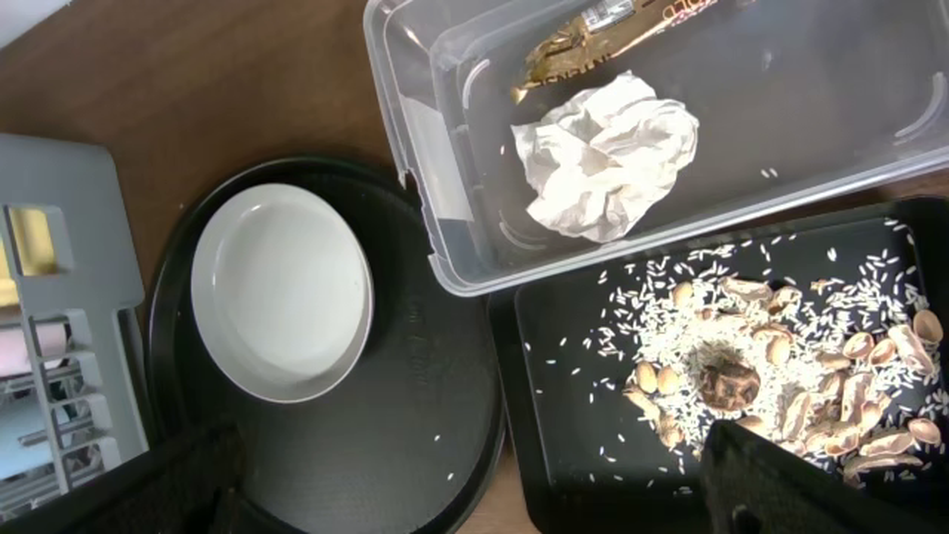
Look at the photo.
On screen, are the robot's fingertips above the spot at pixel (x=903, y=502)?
Yes
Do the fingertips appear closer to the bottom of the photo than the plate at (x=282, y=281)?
Yes
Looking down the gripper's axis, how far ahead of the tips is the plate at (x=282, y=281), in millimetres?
About 311 mm
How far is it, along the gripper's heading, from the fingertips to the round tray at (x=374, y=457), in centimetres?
About 23.3 cm
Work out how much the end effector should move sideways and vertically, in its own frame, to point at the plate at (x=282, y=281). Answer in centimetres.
Left by 17.0 cm and down by 11.9 cm
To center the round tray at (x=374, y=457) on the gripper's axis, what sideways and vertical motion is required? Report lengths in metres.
Left by 0.083 m and down by 0.248 m
